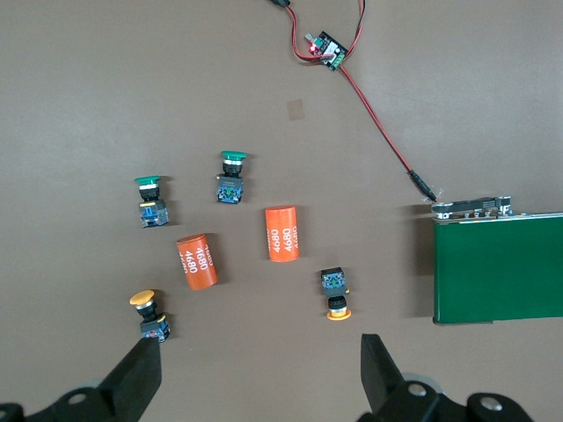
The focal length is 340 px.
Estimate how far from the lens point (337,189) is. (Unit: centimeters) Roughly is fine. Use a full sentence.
Looking through the camera, point (337,189) is about 54 centimeters away.
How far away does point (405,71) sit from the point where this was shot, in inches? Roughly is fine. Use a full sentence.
The estimated depth of point (405,71) from the camera is 20 inches.
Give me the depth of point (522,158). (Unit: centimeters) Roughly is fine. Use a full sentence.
From the viewpoint of this photo, point (522,158) is 52 centimeters away.
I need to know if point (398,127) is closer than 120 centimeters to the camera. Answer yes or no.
Yes
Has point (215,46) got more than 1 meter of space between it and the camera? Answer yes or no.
No
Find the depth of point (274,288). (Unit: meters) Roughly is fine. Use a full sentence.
Along the camera's viewing axis, point (274,288) is 0.57 meters out.
